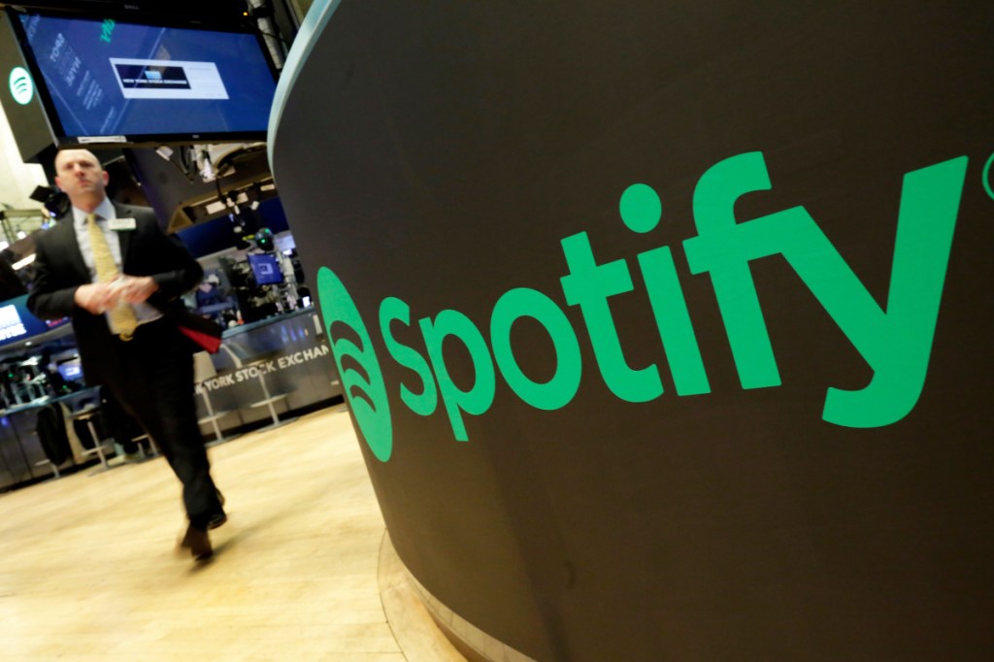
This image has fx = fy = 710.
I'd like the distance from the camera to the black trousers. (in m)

2.81

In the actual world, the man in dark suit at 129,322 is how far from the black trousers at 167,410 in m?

0.37

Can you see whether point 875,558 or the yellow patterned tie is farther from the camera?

yellow patterned tie

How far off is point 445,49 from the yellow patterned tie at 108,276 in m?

2.10

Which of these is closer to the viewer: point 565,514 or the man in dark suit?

point 565,514

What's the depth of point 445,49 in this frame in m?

1.25

